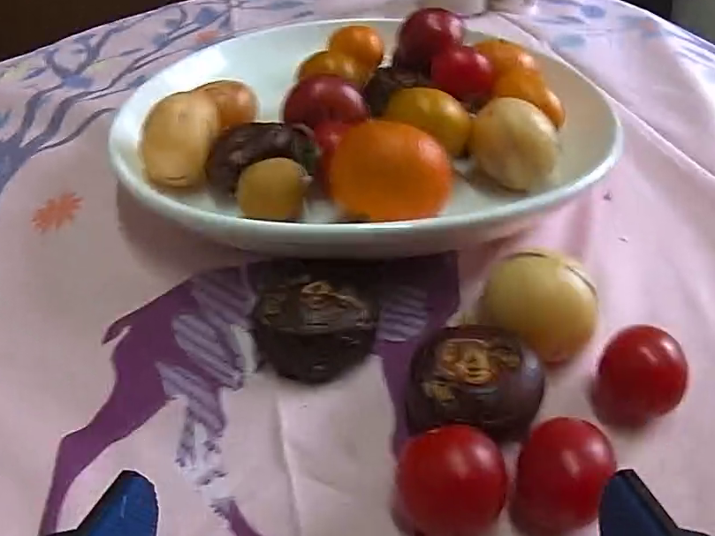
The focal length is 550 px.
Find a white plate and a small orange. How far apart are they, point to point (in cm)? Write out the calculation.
White plate: at (200, 213), depth ≈ 17.9 cm
Small orange: at (391, 169), depth ≈ 18.6 cm
Gap across the image ≈ 6.8 cm
Depth gap = 18.6 - 17.9 = 0.7 cm
Total distance = √(gap across the image² + depth gap²) = √(6.8² + 0.7²) = 6.8 cm
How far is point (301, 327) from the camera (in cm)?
16.8
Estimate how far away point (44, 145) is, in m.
0.308
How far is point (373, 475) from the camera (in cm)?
15.5
